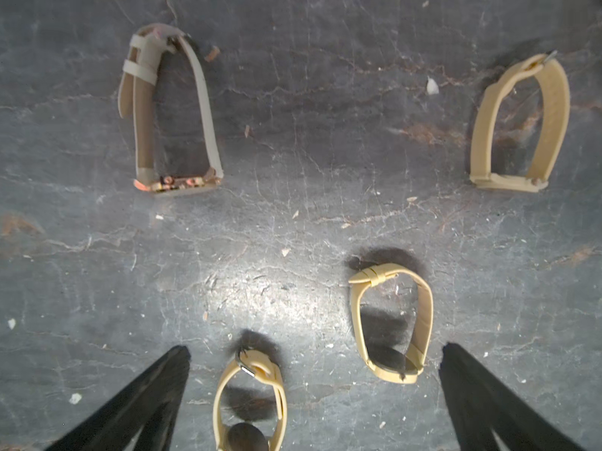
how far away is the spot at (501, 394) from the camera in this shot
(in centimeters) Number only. 6.7
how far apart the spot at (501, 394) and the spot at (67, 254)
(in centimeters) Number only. 21.1
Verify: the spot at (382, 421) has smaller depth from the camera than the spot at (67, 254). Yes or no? No.
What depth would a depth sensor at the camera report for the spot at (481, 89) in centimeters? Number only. 15.1
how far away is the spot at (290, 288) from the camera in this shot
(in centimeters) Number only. 17.3
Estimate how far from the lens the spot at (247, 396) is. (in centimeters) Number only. 19.2
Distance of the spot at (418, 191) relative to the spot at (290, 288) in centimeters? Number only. 10.6
